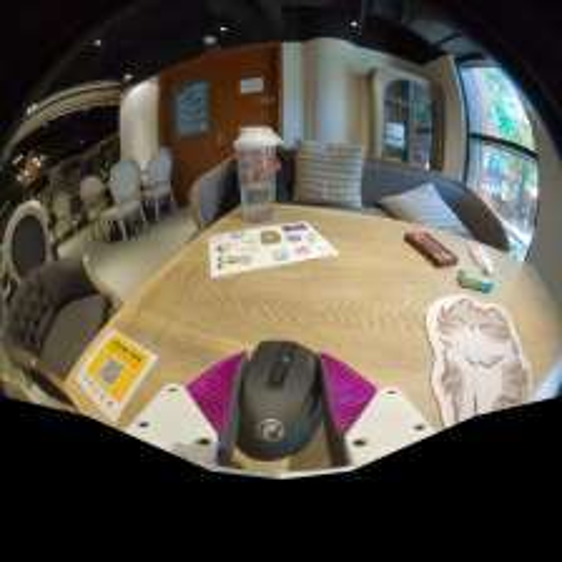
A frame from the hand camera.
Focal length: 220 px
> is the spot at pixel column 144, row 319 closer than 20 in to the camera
Yes
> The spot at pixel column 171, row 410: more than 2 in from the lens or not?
Yes
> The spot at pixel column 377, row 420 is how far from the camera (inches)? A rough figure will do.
Around 3 in
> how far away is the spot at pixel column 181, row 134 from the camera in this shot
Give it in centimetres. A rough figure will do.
Around 241 cm
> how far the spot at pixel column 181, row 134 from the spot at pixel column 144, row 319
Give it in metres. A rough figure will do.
Around 3.32 m
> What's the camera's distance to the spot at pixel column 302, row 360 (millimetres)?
Around 134 mm
